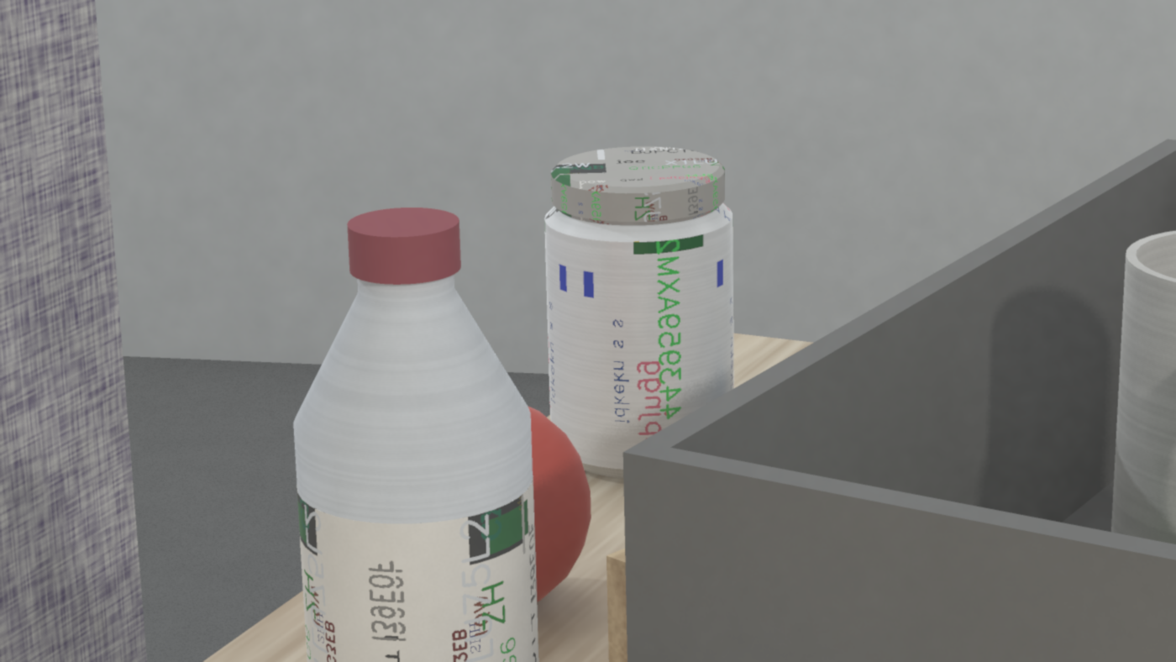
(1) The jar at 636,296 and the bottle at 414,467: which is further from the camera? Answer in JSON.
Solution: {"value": "jar"}
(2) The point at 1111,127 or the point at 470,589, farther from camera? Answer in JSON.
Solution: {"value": "point at 1111,127"}
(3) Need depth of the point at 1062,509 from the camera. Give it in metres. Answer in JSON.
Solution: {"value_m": 1.005}
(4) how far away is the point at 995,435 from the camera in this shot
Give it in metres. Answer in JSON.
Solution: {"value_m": 0.942}
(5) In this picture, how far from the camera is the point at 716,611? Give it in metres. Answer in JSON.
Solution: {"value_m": 0.746}
